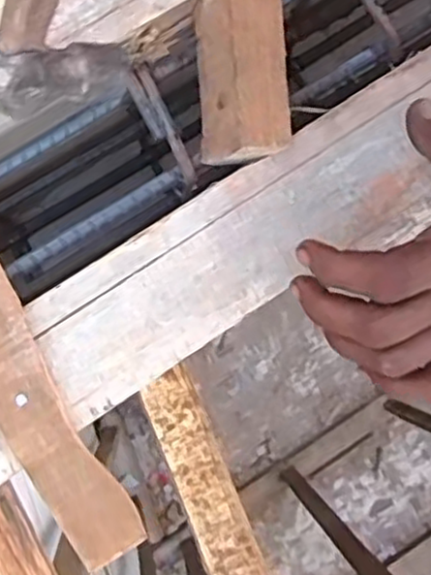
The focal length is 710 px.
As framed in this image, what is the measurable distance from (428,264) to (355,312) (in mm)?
39

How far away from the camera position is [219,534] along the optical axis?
0.73m

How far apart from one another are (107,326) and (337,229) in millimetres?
139

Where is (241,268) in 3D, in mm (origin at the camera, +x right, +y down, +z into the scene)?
(14, -12, 406)

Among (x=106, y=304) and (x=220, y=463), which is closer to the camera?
(x=106, y=304)

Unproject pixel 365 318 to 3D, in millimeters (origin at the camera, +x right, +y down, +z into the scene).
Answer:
(68, 12, 346)

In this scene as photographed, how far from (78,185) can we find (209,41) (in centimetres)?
27.2

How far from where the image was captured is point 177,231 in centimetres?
40.2

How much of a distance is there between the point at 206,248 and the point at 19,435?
14.0 cm

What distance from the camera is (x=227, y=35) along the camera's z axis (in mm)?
386

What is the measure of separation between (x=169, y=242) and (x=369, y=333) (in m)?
0.12

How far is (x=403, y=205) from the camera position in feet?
1.36

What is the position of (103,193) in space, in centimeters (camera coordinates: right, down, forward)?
(-10.5, -8.7, 65.2)

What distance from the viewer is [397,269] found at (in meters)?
0.34

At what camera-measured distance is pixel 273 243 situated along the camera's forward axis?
1.335 ft

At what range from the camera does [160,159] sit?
2.146 feet

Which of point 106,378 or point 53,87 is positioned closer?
point 53,87

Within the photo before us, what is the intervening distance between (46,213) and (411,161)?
34.9 cm

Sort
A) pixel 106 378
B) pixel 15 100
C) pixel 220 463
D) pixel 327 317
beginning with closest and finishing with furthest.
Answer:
pixel 15 100 → pixel 327 317 → pixel 106 378 → pixel 220 463

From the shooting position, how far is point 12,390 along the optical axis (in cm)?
37.2

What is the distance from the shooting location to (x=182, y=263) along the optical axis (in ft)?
1.32

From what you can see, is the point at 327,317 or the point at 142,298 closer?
the point at 327,317

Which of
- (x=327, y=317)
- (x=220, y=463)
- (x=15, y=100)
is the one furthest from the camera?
(x=220, y=463)
